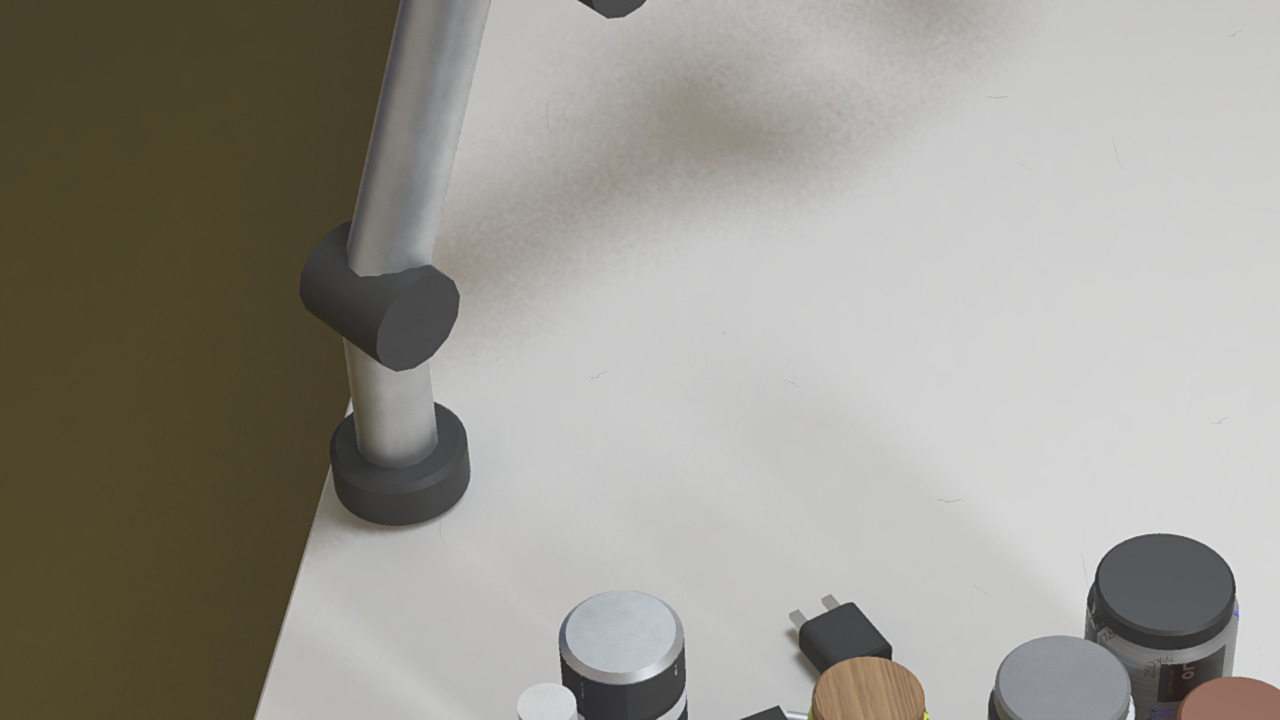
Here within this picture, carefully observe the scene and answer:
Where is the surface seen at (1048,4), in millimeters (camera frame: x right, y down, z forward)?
(283, -246, 2356)

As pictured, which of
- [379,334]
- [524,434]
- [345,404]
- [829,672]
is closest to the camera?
[829,672]

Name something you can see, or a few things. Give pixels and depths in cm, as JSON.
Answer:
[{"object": "jar", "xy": [1164, 618], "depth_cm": 173.8}]

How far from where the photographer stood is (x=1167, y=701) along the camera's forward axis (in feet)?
5.778

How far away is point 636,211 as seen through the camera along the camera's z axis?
2.214 m

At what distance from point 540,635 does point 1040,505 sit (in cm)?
30.8

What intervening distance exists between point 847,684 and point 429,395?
0.360m

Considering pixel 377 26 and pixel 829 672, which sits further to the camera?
pixel 377 26

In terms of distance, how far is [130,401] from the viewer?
3.216 m

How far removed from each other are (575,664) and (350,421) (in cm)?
32.0

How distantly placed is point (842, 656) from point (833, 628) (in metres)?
0.022

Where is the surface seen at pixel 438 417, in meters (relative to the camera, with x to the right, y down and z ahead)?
(-0.120, 0.034, 2.031)

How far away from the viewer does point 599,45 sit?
7.686ft

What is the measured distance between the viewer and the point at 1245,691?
1.711 meters

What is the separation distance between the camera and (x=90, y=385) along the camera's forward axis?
323.5cm

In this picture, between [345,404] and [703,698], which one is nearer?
[703,698]

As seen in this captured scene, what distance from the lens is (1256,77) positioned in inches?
90.09

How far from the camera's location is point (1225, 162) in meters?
2.226
